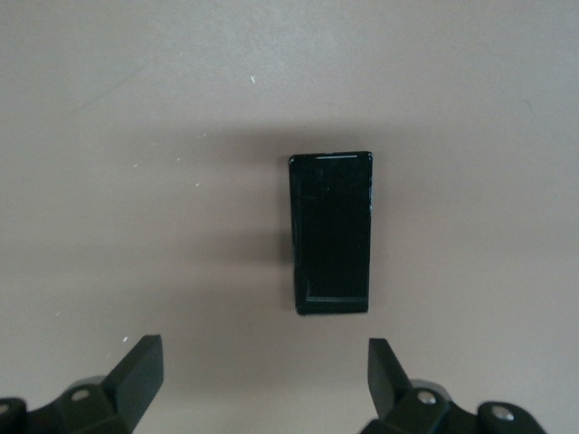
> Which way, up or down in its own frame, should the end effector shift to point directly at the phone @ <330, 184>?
up
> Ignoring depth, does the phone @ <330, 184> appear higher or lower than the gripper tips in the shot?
higher
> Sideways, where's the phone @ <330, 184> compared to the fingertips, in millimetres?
46 right
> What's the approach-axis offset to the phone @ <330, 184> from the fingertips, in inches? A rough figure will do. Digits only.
6
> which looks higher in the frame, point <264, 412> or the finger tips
the finger tips
